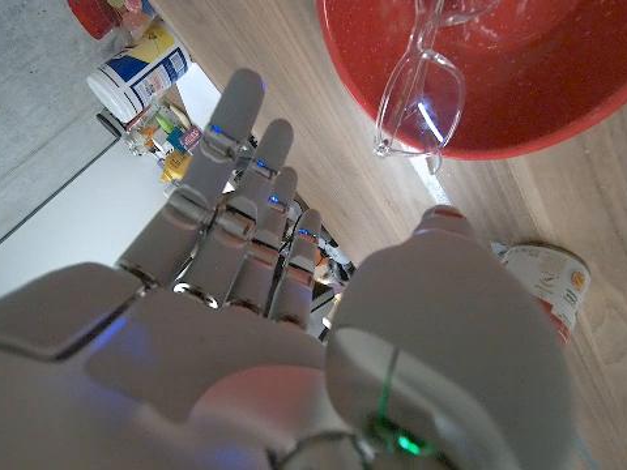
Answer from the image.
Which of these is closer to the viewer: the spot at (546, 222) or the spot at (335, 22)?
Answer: The spot at (335, 22)
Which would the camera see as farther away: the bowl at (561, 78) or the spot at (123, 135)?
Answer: The spot at (123, 135)
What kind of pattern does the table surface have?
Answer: The table surface has a light brown wood-grain pattern.
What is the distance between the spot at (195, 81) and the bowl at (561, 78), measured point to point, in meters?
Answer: Around 0.808 metres
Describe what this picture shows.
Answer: A grey robot hand with small blue and green lights reaches over a wooden table, near clear-framed glasses resting on a red bowl, with a labelled container and other items around.
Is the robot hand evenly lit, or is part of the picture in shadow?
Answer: Unevenly lit, with the hand partly in shadow.
